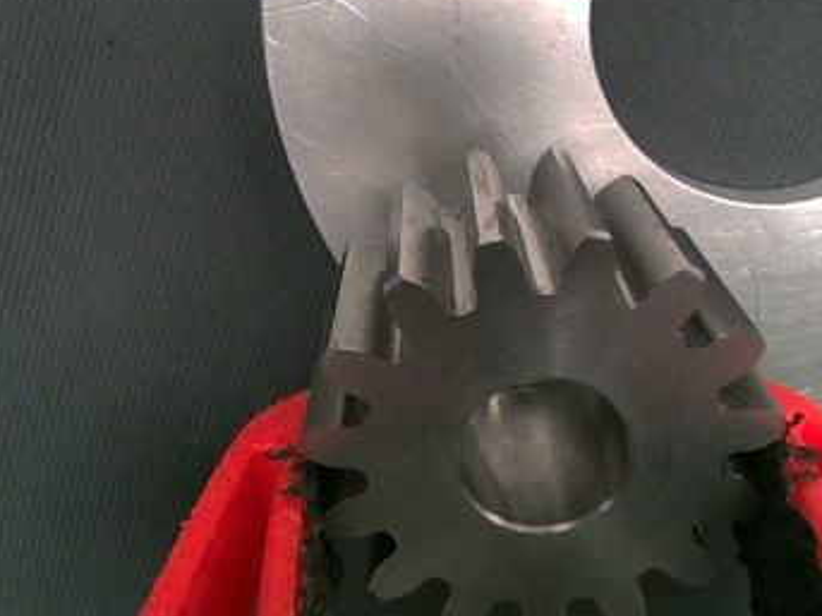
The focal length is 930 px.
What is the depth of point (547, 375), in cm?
7.7
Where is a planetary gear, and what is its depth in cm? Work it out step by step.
Location: (523, 415)
Opposite edges: (337, 309), (733, 497)
Apparent size = sqrt((733 - 337)**2 + (497 - 309)**2) = 438 px
Real size ~ 3.9 cm
Depth = focal length * real size / apparent size = 930 * 3.9 / 438 = 8.3 cm
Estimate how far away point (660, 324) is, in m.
0.075
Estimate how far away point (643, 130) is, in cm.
11.7
